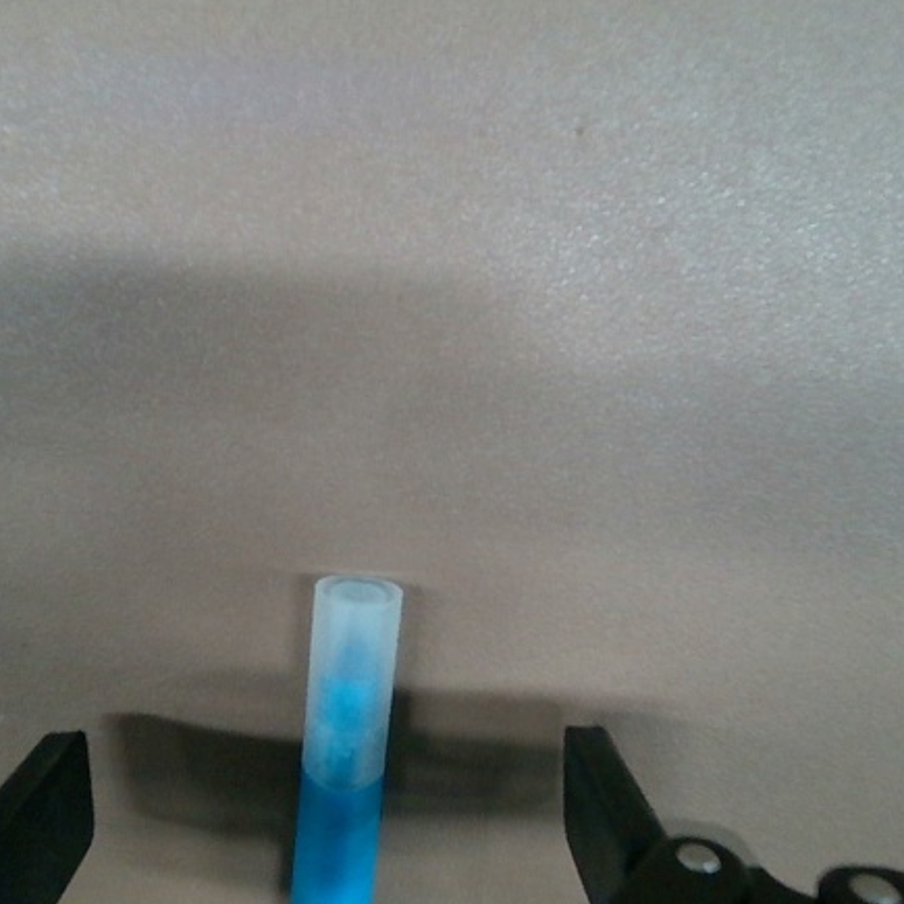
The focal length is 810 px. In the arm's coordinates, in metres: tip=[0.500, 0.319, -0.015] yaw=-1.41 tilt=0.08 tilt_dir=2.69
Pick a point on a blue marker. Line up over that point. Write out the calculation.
Blue marker: at (343, 782)
Where the gripper would land: (328, 742)
Offset right in the picture ≈ 0.005 m
Offset up in the picture ≈ 0.007 m (measured parallel to the ground, though from here the point appears below the landing spot)
Picture right, in the arm's axes = (cos(yaw), sin(yaw)) = (cos(-1.41), sin(-1.41)) = (0.160, -0.987)
Picture up, in the arm's axes = (-sin(yaw), cos(yaw)) = (0.987, 0.160)
Move = offset right · picture right + offset up · picture up = 0.005 · (0.160, -0.987) + 0.007 · (0.987, 0.160) = (0.008, -0.004) m
Goal = tip + move = (0.500, 0.319) + (0.008, -0.004) = (0.508, 0.315) m
Length of the move = √(0.008² + (-0.004)²) = 0.009 m
Lined up before the move (within 0.02 m)? 0.009 < 0.02, so yes
